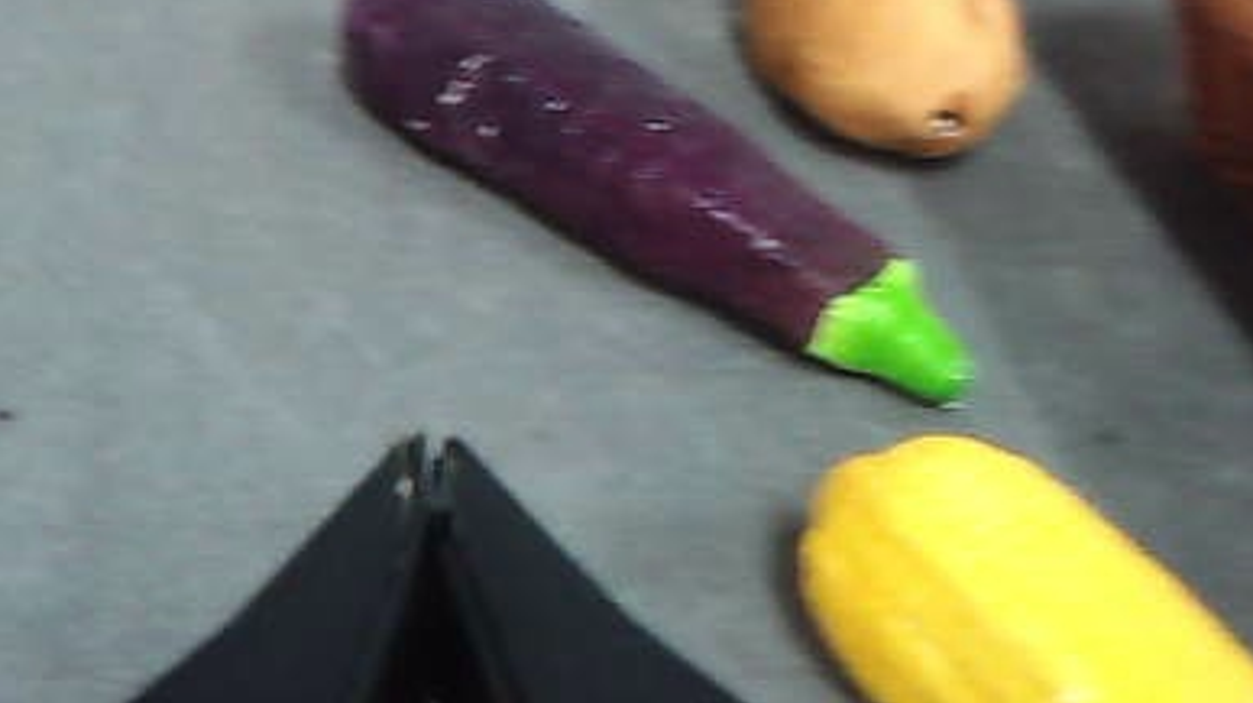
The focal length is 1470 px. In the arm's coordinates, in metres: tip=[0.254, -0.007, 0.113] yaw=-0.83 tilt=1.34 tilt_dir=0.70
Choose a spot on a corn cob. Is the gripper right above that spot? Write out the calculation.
Corn cob: pixel (1070, 643)
Where the gripper would land: below the image
Error right in the image ~ 0.101 m
Error up in the image ~ 0.044 m
Image right, in the arm's axes = (cos(yaw), sin(yaw)) = (cos(-0.83), sin(-0.83)) = (0.675, -0.738)
Image up, in the arm's axes = (-sin(yaw), cos(yaw)) = (0.738, 0.675)
Move = error right * image right + error up * image up = 0.101 * (0.675, -0.738) + 0.044 * (0.738, 0.675) = (0.101, -0.045) m
Goal = tip + move = (0.254, -0.007) + (0.101, -0.045) = (0.355, -0.052) m
Length of the move = sqrt(0.101**2 + (-0.045)**2) = 0.111 m
Lined up (within 0.02 m)? 0.111 >= 0.02, so no
